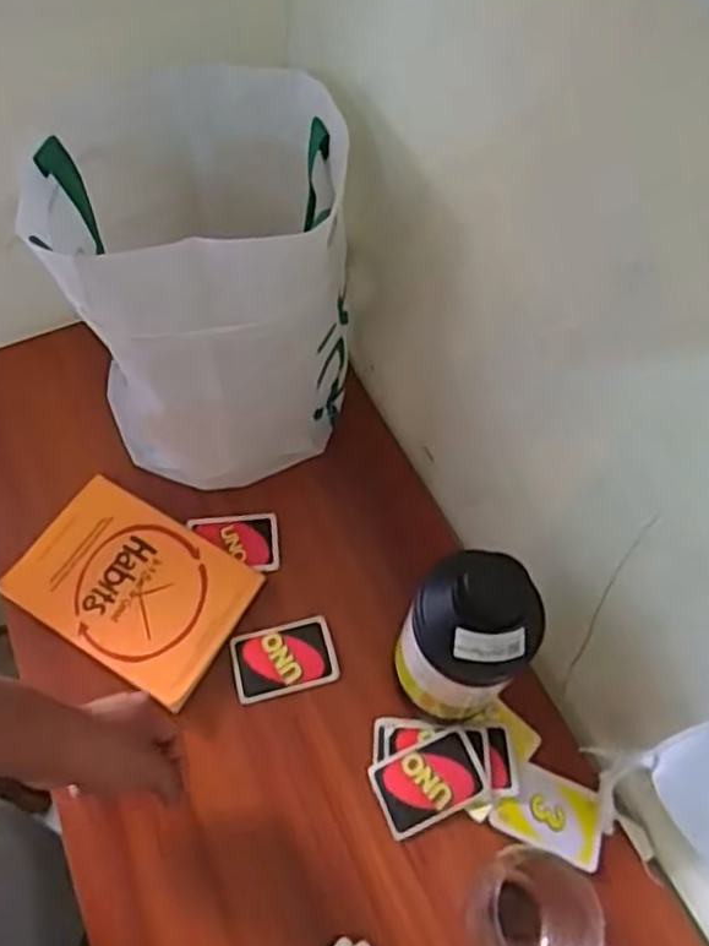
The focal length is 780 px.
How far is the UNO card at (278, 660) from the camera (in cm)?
68.7
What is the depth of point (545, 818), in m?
0.623
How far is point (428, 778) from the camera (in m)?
0.630
